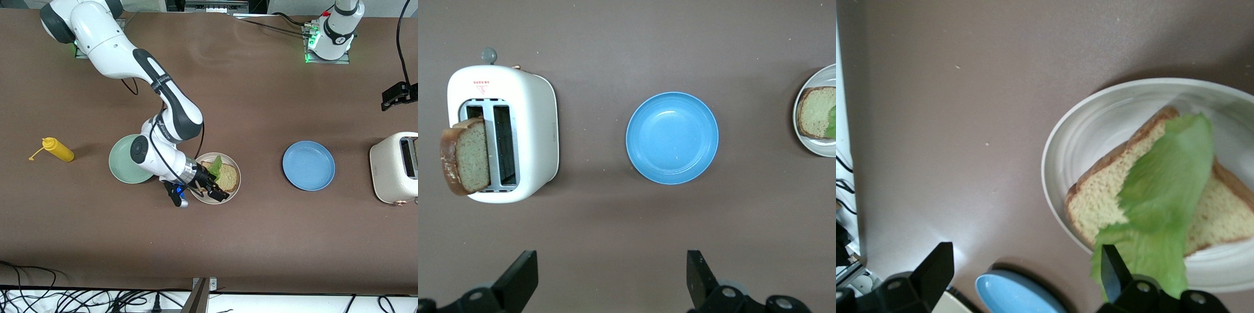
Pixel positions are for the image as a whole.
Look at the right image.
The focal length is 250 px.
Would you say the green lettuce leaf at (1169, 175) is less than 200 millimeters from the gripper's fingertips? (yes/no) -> Yes.
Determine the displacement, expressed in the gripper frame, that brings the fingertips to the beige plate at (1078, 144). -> Right by 39 millimeters, up by 65 millimeters, forward by 62 millimeters.
